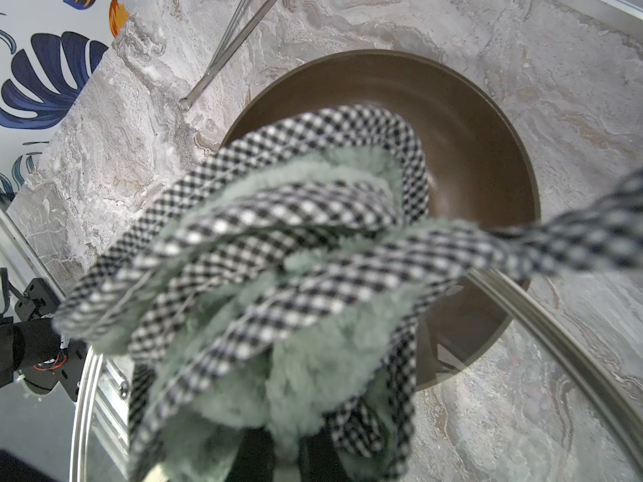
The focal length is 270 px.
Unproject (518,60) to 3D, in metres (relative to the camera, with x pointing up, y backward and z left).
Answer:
(0.195, -0.339, -0.223)

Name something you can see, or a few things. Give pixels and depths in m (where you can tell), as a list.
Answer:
- small mint-green fluffy cloth (269, 258)
- dark round pan (469, 137): 0.280 m

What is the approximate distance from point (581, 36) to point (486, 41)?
0.303ft

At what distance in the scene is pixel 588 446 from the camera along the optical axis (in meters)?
0.306

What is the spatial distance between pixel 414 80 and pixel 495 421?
33.9 cm

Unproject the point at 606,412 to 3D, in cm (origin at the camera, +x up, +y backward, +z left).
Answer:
(-4.8, -9.4, -8.4)

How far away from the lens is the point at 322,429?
69 mm

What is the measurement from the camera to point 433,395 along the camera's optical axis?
0.321 meters

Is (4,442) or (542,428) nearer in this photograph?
(542,428)

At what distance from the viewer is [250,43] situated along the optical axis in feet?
1.230

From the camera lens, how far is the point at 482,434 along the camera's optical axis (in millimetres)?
314

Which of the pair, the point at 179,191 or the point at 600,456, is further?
the point at 600,456

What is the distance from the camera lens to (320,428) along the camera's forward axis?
69 millimetres

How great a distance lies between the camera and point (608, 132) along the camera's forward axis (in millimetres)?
325

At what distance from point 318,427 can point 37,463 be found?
0.607 metres

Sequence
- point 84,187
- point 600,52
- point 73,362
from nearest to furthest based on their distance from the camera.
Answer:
point 600,52, point 73,362, point 84,187

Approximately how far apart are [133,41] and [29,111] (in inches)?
10.34

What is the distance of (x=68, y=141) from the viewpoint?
0.405 metres
